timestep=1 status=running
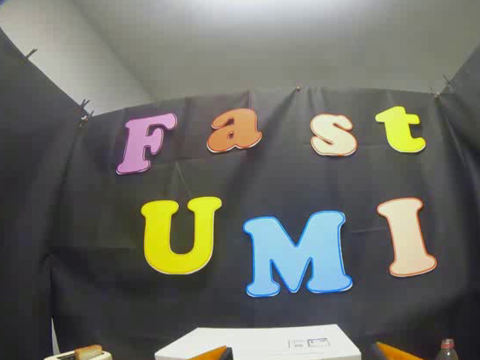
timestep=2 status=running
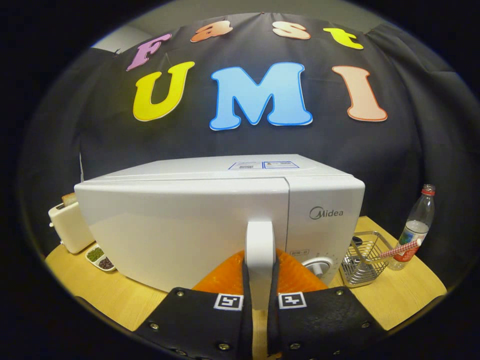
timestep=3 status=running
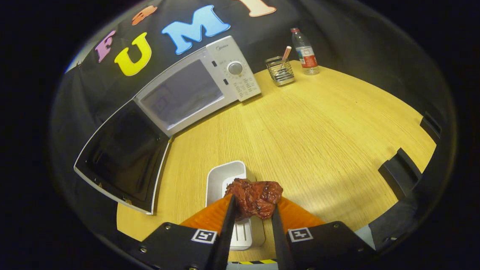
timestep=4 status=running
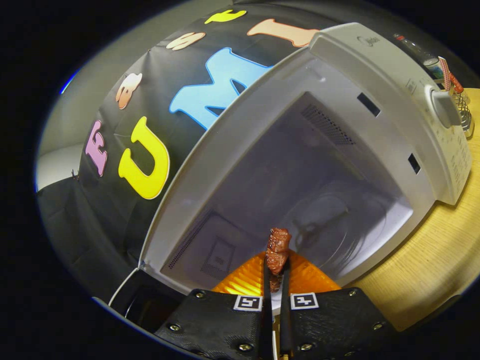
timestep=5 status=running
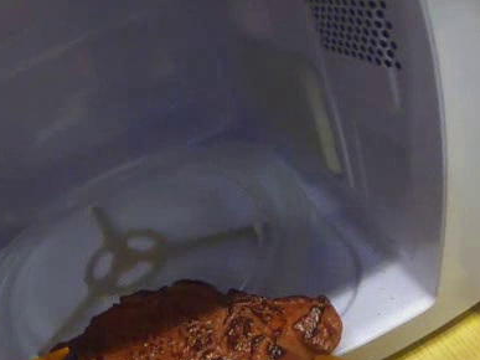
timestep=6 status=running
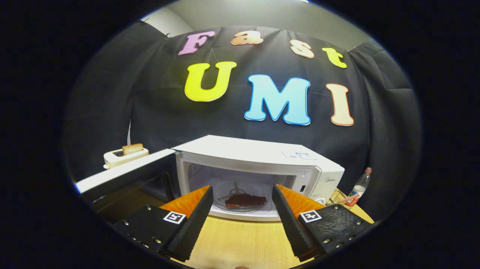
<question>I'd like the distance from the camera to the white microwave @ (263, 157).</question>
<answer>0.256 m.</answer>
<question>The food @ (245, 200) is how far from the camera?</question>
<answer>Around 0.350 m.</answer>
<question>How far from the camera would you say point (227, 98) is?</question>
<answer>Close to 0.633 m.</answer>
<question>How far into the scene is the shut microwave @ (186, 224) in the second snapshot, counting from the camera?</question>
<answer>I'd estimate 0.134 m.</answer>
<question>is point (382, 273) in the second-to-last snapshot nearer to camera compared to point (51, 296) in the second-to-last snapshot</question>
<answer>yes</answer>
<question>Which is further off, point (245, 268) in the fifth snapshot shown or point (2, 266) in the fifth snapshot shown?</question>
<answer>Point (2, 266) in the fifth snapshot shown, by depth.</answer>
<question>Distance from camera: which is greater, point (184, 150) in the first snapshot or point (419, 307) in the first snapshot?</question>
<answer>Point (184, 150) in the first snapshot, by depth.</answer>
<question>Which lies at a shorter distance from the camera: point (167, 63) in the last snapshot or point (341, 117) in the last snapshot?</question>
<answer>It's point (341, 117) in the last snapshot.</answer>
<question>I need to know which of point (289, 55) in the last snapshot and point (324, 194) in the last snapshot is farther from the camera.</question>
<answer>Point (289, 55) in the last snapshot is further.</answer>
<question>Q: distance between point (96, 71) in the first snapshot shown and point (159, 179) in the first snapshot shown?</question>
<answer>~1.813 m</answer>
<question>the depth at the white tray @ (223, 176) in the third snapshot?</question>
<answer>Looks like 0.238 m.</answer>
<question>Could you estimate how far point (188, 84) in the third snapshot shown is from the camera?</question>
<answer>Depth: 0.391 m.</answer>
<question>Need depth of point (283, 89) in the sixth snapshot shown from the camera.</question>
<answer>Point (283, 89) in the sixth snapshot shown sits about 0.589 m away.</answer>
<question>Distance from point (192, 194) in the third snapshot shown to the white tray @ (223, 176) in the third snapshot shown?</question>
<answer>0.102 m or so.</answer>
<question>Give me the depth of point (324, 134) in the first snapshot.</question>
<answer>About 1.094 m from the camera.</answer>
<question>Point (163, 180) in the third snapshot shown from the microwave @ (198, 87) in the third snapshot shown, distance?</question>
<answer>About 0.345 m.</answer>
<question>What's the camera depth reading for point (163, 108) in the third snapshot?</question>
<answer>About 0.432 m.</answer>
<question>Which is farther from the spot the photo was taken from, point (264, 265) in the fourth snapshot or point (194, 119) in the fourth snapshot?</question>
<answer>Point (194, 119) in the fourth snapshot, by depth.</answer>
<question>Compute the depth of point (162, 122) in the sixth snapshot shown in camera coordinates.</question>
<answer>0.633 m or so.</answer>
